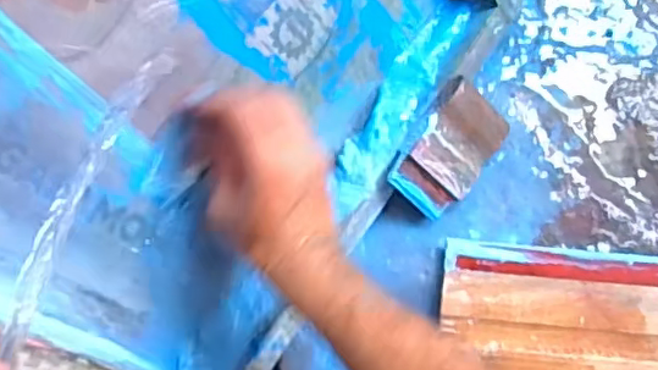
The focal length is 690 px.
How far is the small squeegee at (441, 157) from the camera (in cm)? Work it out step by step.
Endpoints: (487, 100), (410, 204)
Actual size ≈ 11.0 cm
Size in the image = √((487 - 410)² + (204 - 100)²) = 129 px
Depth = focal length × actual size / size in the image = 690 × 11.0 / 129 = 58.8 cm
